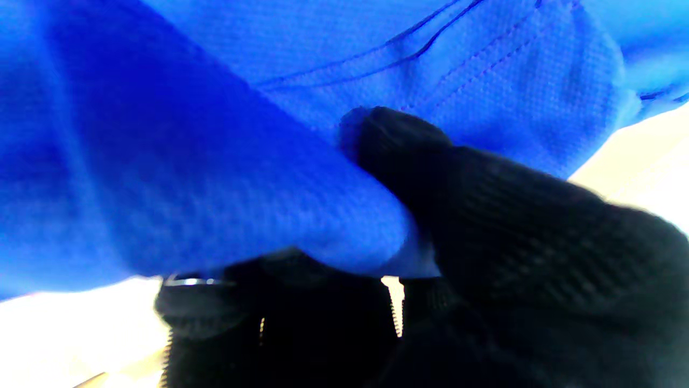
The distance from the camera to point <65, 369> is 8.7 inches.
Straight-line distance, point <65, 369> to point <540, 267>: 12.9 inches.
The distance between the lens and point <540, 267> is 2.0 inches.
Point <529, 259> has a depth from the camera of 2.1 inches.
